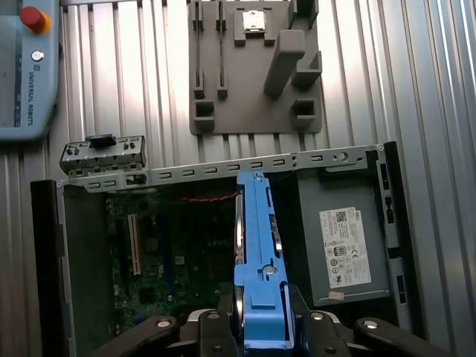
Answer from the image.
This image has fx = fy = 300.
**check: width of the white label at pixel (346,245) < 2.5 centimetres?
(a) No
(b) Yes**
a

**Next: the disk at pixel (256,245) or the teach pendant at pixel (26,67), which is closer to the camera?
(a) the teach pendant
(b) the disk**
b

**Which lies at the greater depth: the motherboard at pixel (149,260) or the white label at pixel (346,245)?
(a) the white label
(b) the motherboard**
b

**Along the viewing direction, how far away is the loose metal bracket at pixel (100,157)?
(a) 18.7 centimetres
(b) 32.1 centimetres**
b

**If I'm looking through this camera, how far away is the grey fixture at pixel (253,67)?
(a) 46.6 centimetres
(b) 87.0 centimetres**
a

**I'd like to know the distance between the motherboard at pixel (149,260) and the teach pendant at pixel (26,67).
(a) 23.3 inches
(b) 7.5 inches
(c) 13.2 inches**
c

